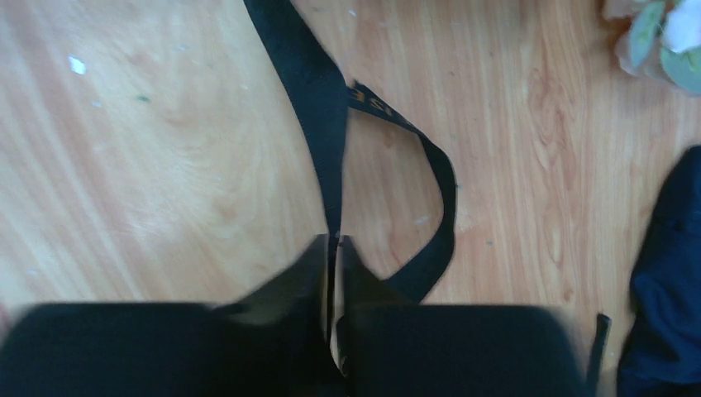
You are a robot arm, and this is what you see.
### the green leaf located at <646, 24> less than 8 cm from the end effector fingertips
no

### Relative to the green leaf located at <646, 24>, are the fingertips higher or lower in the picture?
lower

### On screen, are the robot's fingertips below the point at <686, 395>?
no

